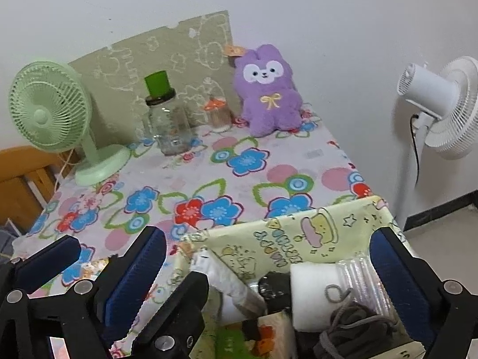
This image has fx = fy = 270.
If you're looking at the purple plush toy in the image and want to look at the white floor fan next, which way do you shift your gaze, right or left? right
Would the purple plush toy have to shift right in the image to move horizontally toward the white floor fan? yes
